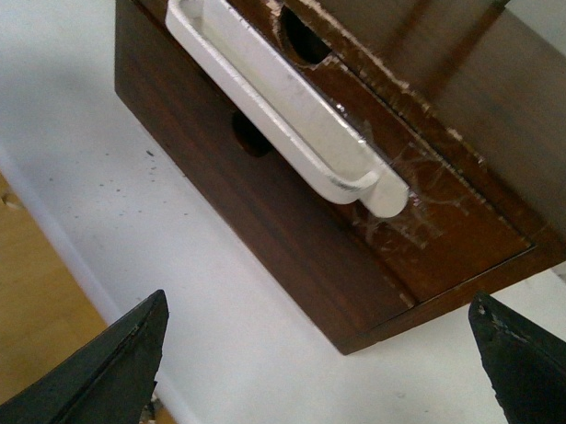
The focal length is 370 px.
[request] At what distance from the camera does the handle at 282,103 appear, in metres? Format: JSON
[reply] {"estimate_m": 0.224}
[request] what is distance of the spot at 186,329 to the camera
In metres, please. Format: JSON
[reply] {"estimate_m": 0.288}
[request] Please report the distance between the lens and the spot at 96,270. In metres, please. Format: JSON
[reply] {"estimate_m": 0.287}
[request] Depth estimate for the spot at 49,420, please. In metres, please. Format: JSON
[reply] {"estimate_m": 0.057}
